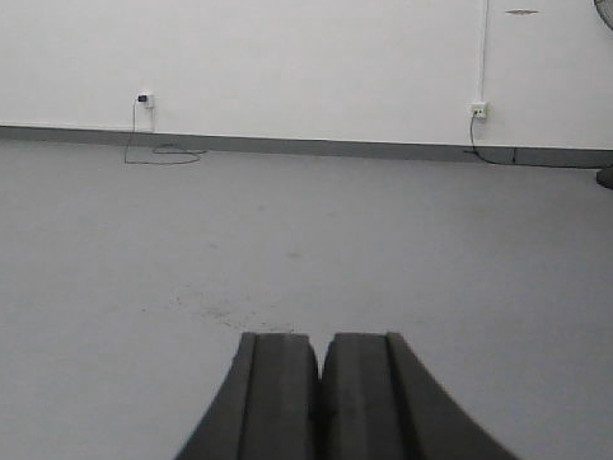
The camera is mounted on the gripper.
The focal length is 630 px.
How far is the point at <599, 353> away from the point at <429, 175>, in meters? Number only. 1.68
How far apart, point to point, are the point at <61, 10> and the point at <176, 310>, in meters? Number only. 2.68
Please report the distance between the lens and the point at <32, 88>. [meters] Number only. 4.24
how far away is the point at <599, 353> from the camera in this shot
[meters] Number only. 1.77
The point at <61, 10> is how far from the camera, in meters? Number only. 3.92
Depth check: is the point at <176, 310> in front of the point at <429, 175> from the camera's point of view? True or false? True
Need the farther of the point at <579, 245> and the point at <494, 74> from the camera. point at <494, 74>
